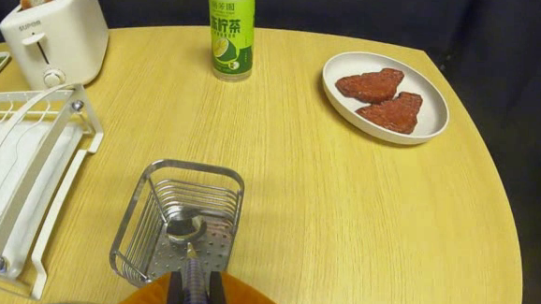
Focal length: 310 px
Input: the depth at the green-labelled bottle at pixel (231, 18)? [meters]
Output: 0.346 m.
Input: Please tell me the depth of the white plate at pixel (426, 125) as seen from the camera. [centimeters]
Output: Estimated at 40.1 cm.
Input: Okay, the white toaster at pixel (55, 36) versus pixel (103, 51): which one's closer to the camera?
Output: The white toaster at pixel (55, 36), I think.
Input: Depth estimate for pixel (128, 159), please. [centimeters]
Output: 31.6 cm, roughly.
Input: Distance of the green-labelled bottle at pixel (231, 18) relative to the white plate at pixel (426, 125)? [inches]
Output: The distance is about 12.2 in.
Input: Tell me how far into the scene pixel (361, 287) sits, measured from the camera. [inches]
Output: Maybe 9.6 in.
